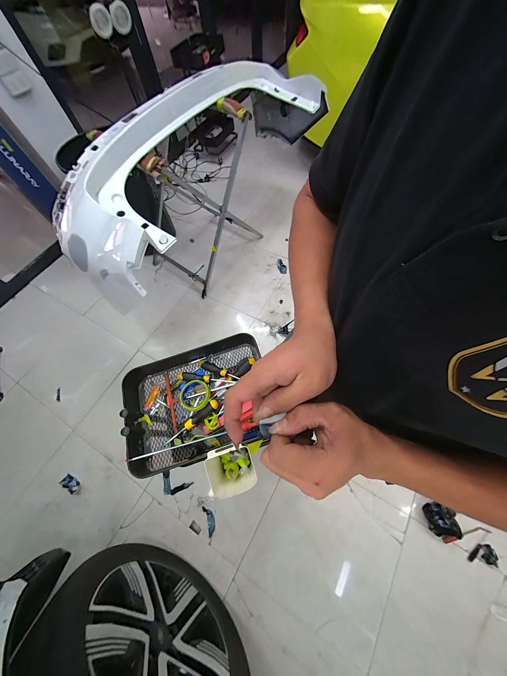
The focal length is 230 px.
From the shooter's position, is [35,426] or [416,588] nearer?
[416,588]

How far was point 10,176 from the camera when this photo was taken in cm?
145.2

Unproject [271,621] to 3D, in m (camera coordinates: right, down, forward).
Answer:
(0.077, 1.226, 0.977)

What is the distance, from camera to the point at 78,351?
164.0 centimetres

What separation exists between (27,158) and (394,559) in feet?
10.25

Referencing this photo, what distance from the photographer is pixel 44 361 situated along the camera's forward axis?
1537 millimetres

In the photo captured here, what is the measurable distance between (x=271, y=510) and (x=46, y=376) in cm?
165.9

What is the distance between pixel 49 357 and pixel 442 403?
2063mm

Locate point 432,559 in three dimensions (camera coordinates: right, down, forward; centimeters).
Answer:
(80.6, 99.9, 101.8)

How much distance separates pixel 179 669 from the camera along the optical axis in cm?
68.1

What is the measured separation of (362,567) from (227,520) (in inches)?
25.89

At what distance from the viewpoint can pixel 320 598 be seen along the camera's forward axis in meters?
1.02

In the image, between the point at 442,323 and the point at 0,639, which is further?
the point at 0,639

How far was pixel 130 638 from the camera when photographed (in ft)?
2.22

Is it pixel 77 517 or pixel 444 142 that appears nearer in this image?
pixel 444 142

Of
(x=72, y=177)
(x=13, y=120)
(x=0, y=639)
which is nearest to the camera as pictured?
(x=0, y=639)

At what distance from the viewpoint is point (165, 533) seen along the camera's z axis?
1123 millimetres

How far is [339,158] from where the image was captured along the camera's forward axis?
0.856ft

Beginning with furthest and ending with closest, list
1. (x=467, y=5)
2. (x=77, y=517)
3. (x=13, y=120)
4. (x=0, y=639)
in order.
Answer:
(x=13, y=120)
(x=77, y=517)
(x=0, y=639)
(x=467, y=5)

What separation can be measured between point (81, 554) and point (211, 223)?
2.43 m

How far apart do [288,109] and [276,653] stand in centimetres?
296.0

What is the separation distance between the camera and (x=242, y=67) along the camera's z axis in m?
1.20

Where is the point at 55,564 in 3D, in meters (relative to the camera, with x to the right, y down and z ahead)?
(-0.678, 0.779, 0.774)
